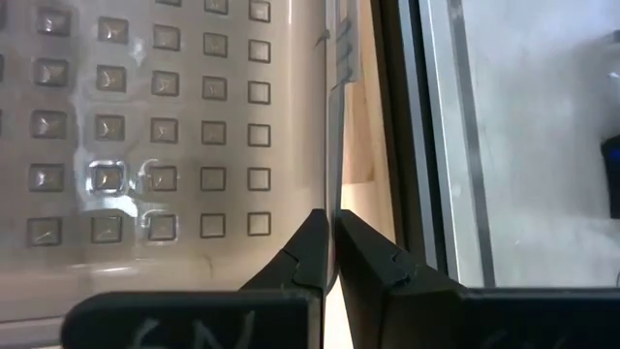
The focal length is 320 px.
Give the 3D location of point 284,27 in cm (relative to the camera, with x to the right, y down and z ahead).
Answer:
(-1.2, -7.2, 15.6)

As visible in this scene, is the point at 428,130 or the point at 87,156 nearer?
the point at 87,156

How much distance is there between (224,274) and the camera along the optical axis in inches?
5.69

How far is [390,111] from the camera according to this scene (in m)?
0.16

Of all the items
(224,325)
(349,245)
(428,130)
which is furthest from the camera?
(428,130)

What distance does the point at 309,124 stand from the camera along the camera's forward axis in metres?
0.16

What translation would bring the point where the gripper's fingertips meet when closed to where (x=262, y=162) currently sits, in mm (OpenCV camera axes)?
(-33, -24, 42)

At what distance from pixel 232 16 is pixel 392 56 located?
7.8cm

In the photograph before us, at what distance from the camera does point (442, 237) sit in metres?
0.15

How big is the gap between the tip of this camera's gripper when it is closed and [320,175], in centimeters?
5.5

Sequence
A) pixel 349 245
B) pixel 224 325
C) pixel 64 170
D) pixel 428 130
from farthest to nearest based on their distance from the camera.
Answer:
1. pixel 428 130
2. pixel 64 170
3. pixel 349 245
4. pixel 224 325

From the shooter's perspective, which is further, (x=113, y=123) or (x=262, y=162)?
(x=262, y=162)

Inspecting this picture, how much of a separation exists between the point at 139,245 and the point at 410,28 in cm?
15.6

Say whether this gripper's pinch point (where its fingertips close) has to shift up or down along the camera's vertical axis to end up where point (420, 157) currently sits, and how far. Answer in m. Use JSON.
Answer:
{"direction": "up", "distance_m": 0.026}

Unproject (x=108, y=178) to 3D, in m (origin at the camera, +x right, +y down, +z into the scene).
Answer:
(-0.081, 0.002, 0.127)

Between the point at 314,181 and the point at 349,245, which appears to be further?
the point at 314,181

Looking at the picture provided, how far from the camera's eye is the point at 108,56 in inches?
4.98

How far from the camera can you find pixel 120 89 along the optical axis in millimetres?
129

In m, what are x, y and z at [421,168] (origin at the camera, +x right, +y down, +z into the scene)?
(0.052, -0.002, 0.146)

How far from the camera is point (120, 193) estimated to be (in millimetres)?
128

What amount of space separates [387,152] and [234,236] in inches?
3.27

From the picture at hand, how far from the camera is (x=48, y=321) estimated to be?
118 mm

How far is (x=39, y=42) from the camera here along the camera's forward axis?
116 millimetres

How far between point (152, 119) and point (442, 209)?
137 mm

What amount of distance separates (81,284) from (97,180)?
4.2 centimetres

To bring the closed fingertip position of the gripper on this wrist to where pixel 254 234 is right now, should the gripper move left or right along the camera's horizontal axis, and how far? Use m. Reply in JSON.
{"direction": "left", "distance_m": 0.036}

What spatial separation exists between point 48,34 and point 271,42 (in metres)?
0.09
